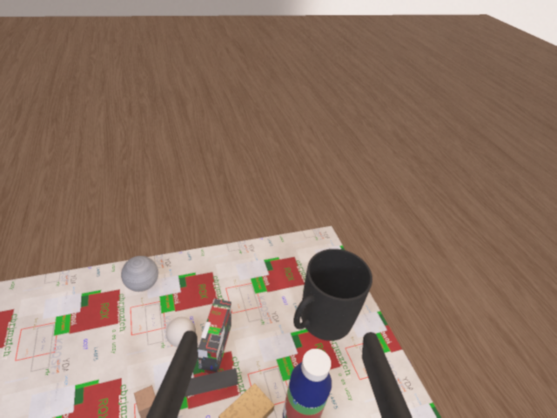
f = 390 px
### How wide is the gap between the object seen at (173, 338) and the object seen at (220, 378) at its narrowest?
51 millimetres

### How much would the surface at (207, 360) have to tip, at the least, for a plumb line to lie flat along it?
0°

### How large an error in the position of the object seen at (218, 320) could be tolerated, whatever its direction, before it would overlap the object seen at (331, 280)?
92 millimetres

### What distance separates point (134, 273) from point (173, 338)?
125 millimetres

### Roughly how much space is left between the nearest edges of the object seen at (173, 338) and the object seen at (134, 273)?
77 millimetres

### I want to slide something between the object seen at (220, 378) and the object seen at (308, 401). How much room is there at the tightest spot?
70 millimetres

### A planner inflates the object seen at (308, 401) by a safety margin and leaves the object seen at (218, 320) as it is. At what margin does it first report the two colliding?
101 millimetres

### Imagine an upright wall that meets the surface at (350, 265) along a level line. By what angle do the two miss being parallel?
1°

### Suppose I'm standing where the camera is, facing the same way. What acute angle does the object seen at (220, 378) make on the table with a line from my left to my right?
15°

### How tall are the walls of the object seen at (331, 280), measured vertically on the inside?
111 millimetres

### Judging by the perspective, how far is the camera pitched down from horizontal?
42°

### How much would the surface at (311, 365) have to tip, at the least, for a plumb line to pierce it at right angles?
1°

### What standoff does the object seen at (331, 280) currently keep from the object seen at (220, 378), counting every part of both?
100 millimetres

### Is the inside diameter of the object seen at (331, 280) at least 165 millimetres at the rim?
No

